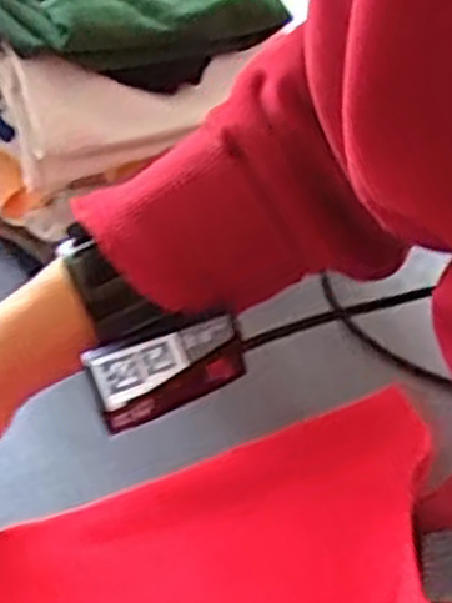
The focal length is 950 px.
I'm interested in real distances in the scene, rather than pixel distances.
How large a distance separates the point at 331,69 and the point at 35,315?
0.555 feet

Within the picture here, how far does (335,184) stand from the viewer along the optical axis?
43.4 centimetres

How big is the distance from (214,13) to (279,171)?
15.9 centimetres

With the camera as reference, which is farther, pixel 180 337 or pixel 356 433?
pixel 356 433

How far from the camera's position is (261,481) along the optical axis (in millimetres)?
495

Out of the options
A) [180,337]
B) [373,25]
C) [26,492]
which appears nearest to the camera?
[373,25]

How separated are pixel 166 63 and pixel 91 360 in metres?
0.208

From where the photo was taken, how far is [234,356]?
1.376 feet

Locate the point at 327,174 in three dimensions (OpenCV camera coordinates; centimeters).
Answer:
(4.6, -5.8, 43.1)

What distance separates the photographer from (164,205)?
41.0cm

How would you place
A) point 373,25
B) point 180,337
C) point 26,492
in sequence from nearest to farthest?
point 373,25
point 180,337
point 26,492

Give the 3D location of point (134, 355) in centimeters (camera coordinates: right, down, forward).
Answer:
(-3.9, 2.2, 40.5)

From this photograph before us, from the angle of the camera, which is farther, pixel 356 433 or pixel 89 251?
pixel 356 433

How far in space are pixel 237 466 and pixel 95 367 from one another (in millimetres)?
129

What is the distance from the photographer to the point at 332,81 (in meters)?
0.338

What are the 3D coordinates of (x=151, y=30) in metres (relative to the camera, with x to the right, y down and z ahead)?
(-0.041, -0.149, 0.513)

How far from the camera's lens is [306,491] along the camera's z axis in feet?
1.611

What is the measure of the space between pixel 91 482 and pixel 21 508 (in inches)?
1.57

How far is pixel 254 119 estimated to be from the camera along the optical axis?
1.345ft

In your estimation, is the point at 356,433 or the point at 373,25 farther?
the point at 356,433

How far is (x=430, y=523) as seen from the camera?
414mm

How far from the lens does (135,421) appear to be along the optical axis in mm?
401

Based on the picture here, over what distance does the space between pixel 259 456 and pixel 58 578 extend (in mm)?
121
